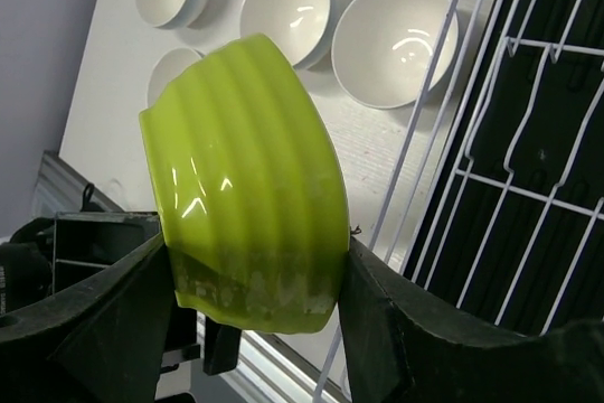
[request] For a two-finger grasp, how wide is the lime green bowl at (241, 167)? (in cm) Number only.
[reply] 5.4
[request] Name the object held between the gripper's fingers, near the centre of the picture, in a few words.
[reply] a lime green ribbed bowl
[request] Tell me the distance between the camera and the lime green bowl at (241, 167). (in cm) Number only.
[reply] 12.1
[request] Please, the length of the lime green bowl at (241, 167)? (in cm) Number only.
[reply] 9.5
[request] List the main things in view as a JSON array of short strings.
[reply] ["green bowl", "white bowls", "white wire rack", "black gripper fingers", "white surface"]
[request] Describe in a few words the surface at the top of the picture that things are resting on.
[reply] a white tabletop
